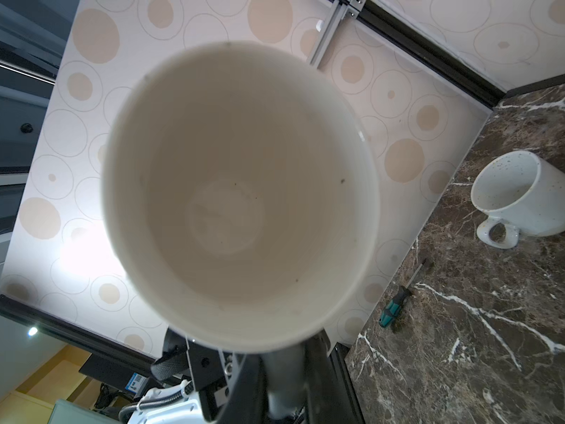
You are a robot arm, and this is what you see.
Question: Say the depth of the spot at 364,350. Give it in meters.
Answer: ~0.589 m.

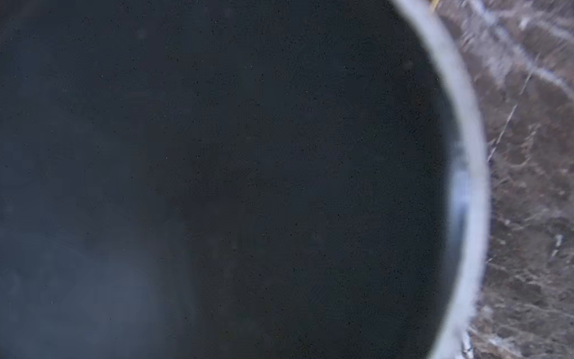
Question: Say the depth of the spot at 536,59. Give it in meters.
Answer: ~0.235 m.

